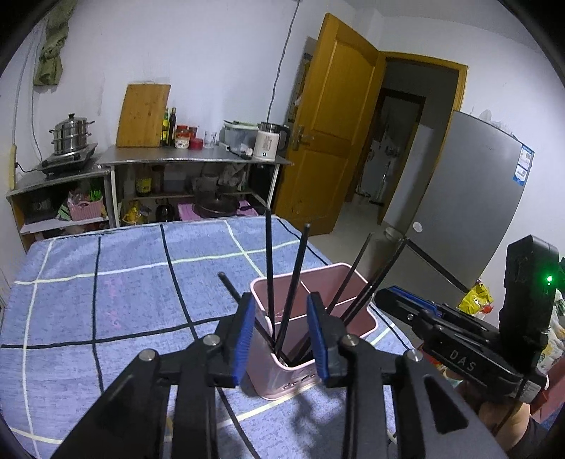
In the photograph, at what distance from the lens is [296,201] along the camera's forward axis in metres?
1.721

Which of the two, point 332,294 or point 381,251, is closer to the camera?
point 332,294

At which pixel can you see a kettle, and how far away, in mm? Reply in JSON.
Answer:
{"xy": [268, 141], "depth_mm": 1194}

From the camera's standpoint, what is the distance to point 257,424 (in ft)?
0.639

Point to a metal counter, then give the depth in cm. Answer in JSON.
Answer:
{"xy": [198, 158], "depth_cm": 104.3}

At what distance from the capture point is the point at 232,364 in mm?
68

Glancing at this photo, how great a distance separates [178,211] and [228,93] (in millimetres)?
923

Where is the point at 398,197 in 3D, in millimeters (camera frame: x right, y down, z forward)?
(1644, -617, 2632)

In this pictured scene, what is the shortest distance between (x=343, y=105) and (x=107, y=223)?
5.926 feet

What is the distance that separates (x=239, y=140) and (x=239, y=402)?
1.436 metres

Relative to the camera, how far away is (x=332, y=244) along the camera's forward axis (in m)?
2.067

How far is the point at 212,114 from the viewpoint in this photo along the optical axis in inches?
51.17

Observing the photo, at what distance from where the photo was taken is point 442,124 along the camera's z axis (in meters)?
1.812

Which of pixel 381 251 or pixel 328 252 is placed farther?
pixel 381 251

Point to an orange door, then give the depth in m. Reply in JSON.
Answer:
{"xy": [332, 133], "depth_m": 1.515}

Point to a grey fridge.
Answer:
(470, 204)

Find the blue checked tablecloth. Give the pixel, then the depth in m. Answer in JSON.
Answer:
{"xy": [106, 300], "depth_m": 0.271}

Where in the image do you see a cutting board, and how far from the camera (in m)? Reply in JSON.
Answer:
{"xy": [143, 116], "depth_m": 1.006}

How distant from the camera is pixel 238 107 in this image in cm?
136.9

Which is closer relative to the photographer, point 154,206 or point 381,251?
point 154,206

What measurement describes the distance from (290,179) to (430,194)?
3.228 ft

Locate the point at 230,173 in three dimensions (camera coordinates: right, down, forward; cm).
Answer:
(-34.9, -49.3, 146.5)

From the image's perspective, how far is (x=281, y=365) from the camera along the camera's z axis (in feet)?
0.578
